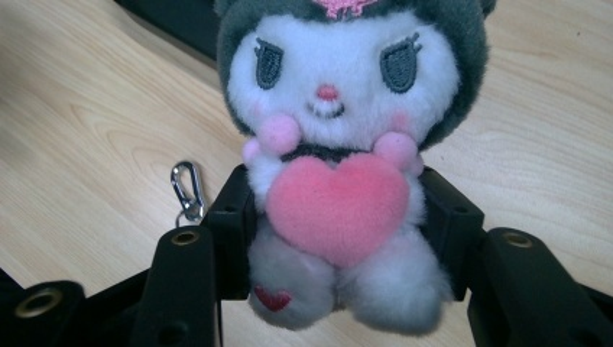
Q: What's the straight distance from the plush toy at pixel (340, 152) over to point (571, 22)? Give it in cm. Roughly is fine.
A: That's roughly 26 cm.
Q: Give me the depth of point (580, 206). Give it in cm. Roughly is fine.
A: I'd say 20 cm.
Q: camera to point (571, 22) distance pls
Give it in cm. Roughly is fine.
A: Somewhere near 23 cm.
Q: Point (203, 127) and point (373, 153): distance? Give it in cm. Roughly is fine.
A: About 20 cm, straight-line.
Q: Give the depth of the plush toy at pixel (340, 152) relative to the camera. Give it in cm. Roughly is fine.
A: The camera is 8 cm from the plush toy at pixel (340, 152).
